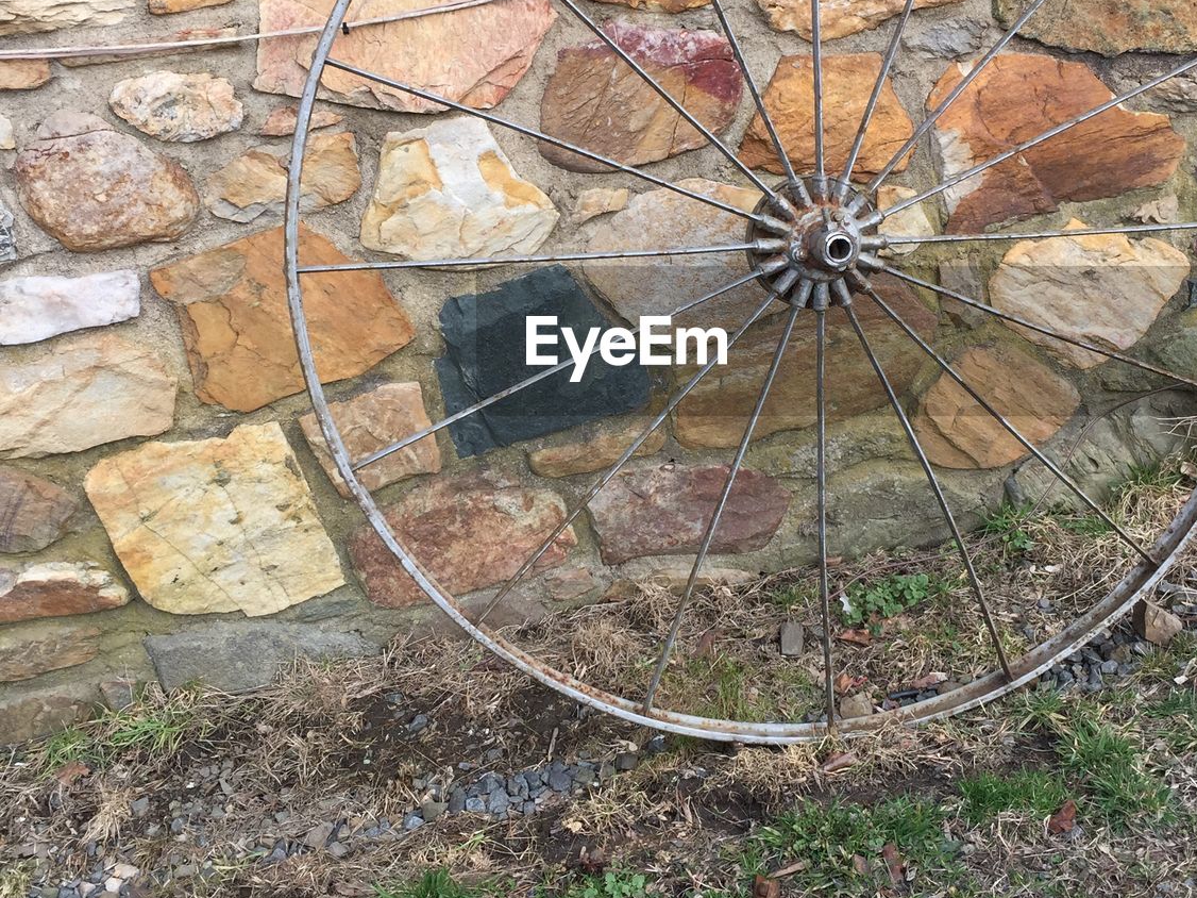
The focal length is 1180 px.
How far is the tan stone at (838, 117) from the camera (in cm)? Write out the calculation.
Opposite edges: (746, 129), (912, 128)
Physical size ≈ 30.1 cm
Apparent size = sqrt((912 - 746)^2 + (129 - 128)^2) = 166 px
Depth = focal length * physical size / apparent size = 1180 * 30.1 / 166 = 214.0 cm
